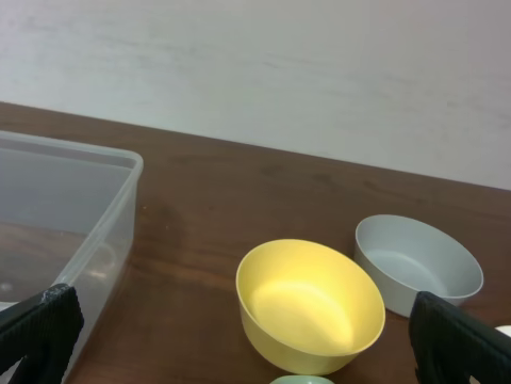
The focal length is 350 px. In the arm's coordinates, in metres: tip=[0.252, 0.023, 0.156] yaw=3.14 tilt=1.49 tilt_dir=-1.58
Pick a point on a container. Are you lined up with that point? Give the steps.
Container: pixel (19, 201)
Going straight down, the gripper lands: below the image
Error right in the image ≈ -0.210 m
Error up in the image ≈ 0.226 m
Image right, in the arm's axes = (cos(yaw), sin(yaw)) = (cos(3.14), sin(3.14)) = (-1.000, 0.002)
Image up, in the arm's axes = (-sin(yaw), cos(yaw)) = (-0.002, -1.000)
Move = error right · image right + error up · image up = -0.210 · (-1.000, 0.002) + 0.226 · (-0.002, -1.000) = (0.210, -0.226) m
Goal = tip + move = (0.252, 0.023) + (0.210, -0.226) = (0.462, -0.203) m
Distance to move = √(0.210² + (-0.226)²) = 0.309 m
Lined up (within 0.02 m)? 0.309 ≥ 0.02, so no
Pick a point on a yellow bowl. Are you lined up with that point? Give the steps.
Yellow bowl: pixel (312, 305)
Going straight down, the gripper lands: below the image
Error right in the image ≈ 0.081 m
Error up in the image ≈ 0.160 m
Image right, in the arm's axes = (cos(yaw), sin(yaw)) = (cos(3.14), sin(3.14)) = (-1.000, 0.002)
Image up, in the arm's axes = (-sin(yaw), cos(yaw)) = (-0.002, -1.000)
Move = error right · image right + error up · image up = 0.081 · (-1.000, 0.002) + 0.160 · (-0.002, -1.000) = (-0.081, -0.160) m
Goal = tip + move = (0.252, 0.023) + (-0.081, -0.160) = (0.171, -0.137) m
Distance to move = √((-0.081)² + (-0.160)²) = 0.179 m
Lined up (within 0.02 m)? 0.179 ≥ 0.02, so no
